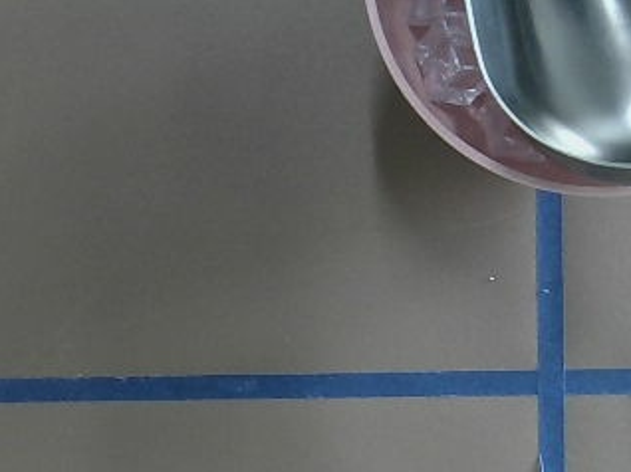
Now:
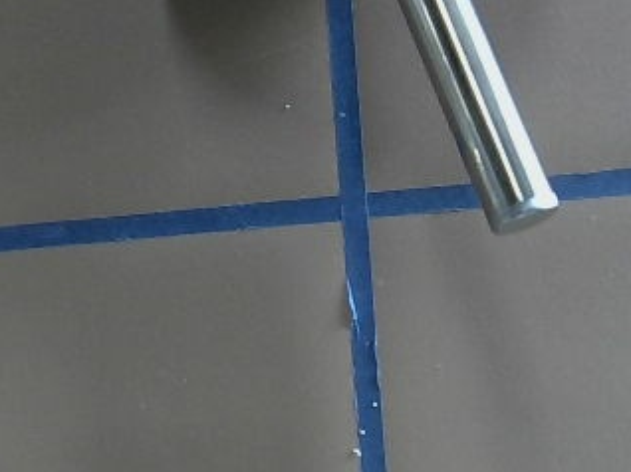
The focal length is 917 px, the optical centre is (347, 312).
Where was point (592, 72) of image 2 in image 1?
out of view
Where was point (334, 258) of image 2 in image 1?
[527, 432]
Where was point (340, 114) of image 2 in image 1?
[543, 289]
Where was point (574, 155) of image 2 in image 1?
out of view
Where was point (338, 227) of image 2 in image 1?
[533, 401]
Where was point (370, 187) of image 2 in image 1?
[568, 364]
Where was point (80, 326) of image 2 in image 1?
out of view
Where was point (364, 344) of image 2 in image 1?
out of view
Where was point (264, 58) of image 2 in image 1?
[470, 228]
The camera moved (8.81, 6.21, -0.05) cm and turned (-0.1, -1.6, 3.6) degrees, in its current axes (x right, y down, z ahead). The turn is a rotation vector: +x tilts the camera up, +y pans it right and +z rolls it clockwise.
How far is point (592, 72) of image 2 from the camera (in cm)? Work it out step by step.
Match in image 1: out of view, so can't triangulate
Depth ≈ 34.6 cm
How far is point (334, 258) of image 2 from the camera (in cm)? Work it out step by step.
Match in image 1: (527, 432)
Lens distortion: small
With the camera's turn undone = (527, 432) rotated by (0.1, 1.6, -3.6) degrees = (561, 419)
Parallax in x = 561 − 334 = 227 px
Pixels from centre = 561 − 347 = 214 px
Depth = (focal length × move right − pixels from centre × move ahead) / parallax = (917 × 8.81 − 214 × (-0.05)) / 227 = (8078.77 − (-10.7)) / 227 = 8089.47 / 227 = 35.6 cm
